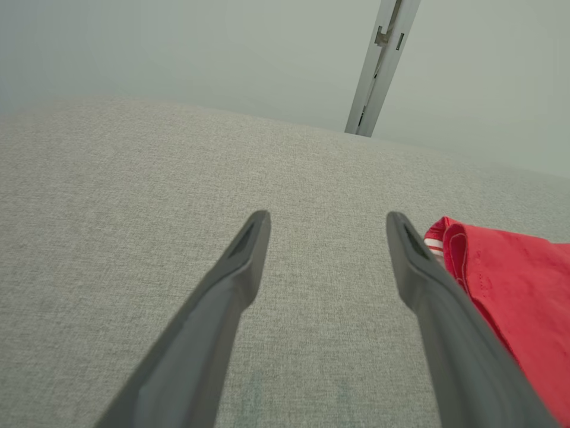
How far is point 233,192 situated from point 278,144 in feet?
0.37

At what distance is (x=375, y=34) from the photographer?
0.60 m

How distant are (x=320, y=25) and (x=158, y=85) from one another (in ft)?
1.26

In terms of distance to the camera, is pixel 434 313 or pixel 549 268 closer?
pixel 434 313

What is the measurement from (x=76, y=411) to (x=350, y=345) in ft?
0.47

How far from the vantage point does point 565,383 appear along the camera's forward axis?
0.443 feet

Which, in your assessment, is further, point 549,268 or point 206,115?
point 206,115

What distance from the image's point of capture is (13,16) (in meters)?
0.58

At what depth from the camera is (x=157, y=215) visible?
0.771 feet

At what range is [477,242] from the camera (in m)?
0.19

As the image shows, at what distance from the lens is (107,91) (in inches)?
26.55

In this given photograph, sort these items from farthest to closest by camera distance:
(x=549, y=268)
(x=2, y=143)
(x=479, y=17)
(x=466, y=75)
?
1. (x=466, y=75)
2. (x=479, y=17)
3. (x=2, y=143)
4. (x=549, y=268)

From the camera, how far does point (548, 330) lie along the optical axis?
15.8cm

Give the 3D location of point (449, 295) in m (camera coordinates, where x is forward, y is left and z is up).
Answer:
(0.067, -0.040, -0.020)

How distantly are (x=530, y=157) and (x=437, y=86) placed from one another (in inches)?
16.36

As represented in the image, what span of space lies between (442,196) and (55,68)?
0.81m

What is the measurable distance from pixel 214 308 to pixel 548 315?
0.21 meters

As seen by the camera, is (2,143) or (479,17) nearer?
(2,143)

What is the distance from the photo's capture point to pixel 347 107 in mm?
697

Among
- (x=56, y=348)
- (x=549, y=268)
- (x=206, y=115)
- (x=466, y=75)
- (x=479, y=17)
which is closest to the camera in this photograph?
(x=56, y=348)

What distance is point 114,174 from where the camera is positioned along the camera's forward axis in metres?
0.27

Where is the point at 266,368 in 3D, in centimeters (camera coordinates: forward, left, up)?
(16.5, 1.0, -8.6)

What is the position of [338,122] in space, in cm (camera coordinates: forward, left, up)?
(72.0, -13.8, 23.5)
